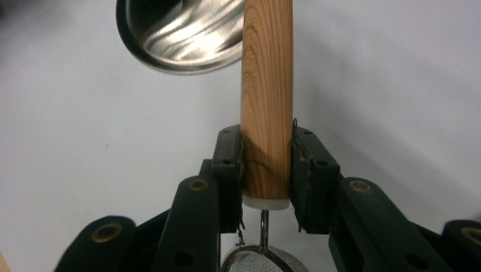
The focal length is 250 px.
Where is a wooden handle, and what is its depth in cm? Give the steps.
Location: (266, 104)
Endpoints: (242, 99), (292, 99)
Span in the image = 292 - 242 = 50 px
Actual span ≈ 2.0 cm
Depth = focal length · actual span / span in the image = 250 · 2.0 / 50 = 10.0 cm
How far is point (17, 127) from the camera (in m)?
0.21
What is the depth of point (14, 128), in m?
0.21
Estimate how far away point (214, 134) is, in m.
0.17
